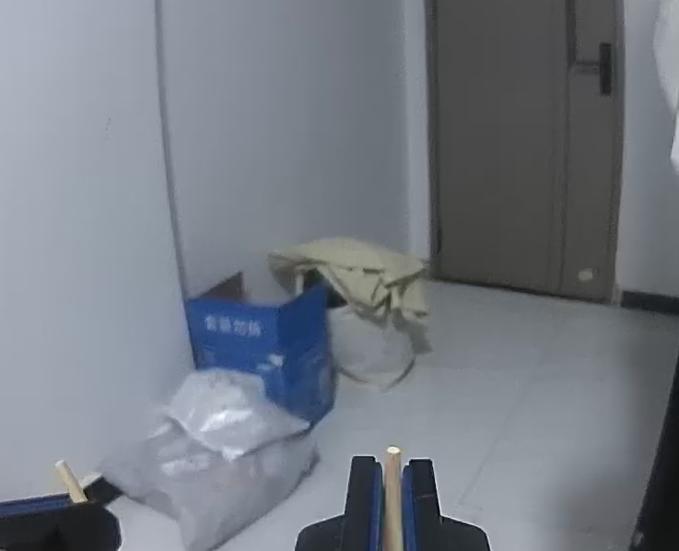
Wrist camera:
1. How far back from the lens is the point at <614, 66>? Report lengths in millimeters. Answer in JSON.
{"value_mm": 1956}
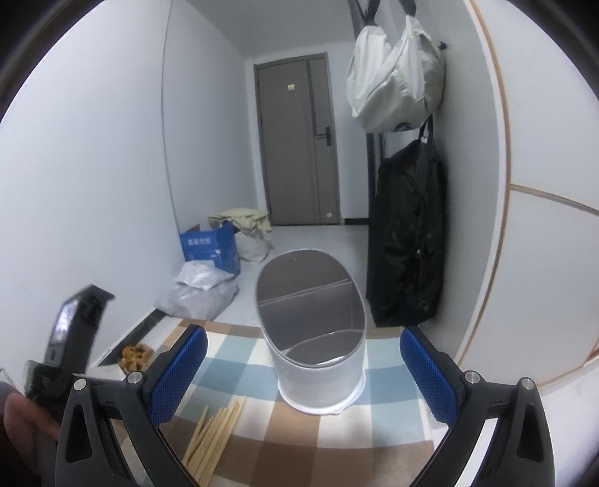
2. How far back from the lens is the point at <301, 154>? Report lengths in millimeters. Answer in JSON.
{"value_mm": 2331}
